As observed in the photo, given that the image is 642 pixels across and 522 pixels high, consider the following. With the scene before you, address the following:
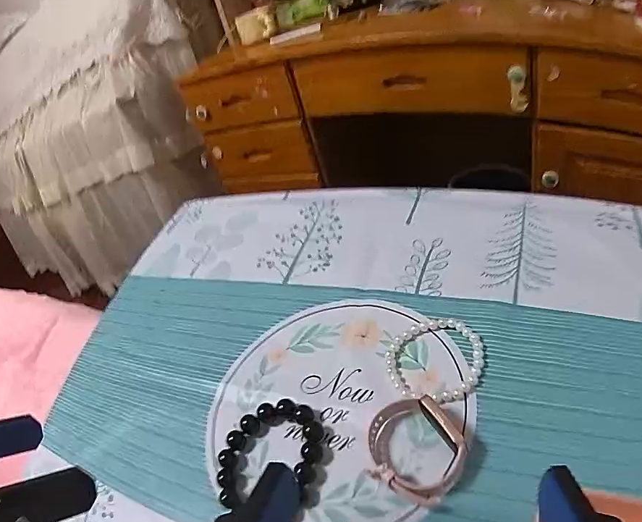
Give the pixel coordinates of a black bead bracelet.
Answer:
[273,453]

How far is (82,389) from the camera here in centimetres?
41.6

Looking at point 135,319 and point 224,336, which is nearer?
point 224,336

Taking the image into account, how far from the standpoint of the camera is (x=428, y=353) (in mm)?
310

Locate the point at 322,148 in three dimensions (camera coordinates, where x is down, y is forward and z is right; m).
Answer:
(-0.269, 1.037, -0.005)

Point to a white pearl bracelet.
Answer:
[433,359]

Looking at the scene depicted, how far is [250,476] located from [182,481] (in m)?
0.06

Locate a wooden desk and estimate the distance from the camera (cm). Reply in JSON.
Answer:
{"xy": [447, 106], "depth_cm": 82.3}

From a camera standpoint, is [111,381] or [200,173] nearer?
[111,381]

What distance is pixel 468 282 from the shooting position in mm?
348

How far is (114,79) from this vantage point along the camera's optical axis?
1.07m

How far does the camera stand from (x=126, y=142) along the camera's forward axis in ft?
3.68

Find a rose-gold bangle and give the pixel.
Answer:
[422,449]

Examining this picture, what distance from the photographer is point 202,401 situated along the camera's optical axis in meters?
0.35

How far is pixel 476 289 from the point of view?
341 millimetres

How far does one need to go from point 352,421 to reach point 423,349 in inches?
2.98

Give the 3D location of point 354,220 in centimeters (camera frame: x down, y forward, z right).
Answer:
(-4.2, 45.7, 3.3)

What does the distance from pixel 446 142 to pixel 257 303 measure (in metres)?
0.64

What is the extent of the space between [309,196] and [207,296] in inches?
6.50

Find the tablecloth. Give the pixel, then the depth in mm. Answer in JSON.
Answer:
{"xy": [310, 373], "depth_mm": 332}

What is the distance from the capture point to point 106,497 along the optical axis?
308mm

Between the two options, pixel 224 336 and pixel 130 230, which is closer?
pixel 224 336
